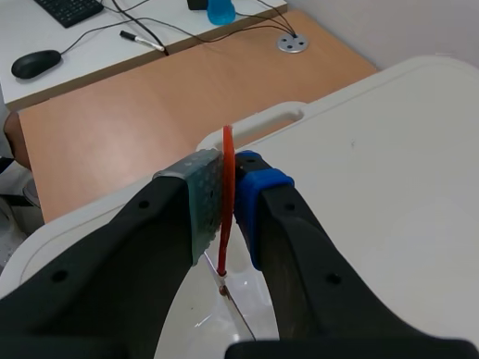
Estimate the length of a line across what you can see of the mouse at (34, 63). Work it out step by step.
Physical span ~ 10.8 cm
Edges: (12, 73), (60, 53)
Span in the image = sqrt((60 - 12)**2 + (73 - 53)**2) = 52 px
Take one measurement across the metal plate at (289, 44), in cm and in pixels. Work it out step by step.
Physical span ~ 7.1 cm
Edges: (277, 43), (308, 43)
Span in the image = 308 - 277 = 31 px
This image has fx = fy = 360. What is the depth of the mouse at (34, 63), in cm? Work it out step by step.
Depth = focal length * physical span / span in the image = 360 * 10.8 / 52 = 74.8 cm
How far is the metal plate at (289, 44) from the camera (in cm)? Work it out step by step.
Depth = focal length * physical span / span in the image = 360 * 7.1 / 31 = 82.5 cm
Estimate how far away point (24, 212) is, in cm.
139.3
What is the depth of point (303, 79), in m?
0.772
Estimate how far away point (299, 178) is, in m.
0.349
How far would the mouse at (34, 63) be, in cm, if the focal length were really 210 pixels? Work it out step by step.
Depth = focal length * physical span / span in the image = 210 * 10.8 / 52 = 43.6 cm
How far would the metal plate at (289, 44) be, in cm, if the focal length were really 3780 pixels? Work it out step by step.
Depth = focal length * physical span / span in the image = 3780 * 7.1 / 31 = 865.7 cm
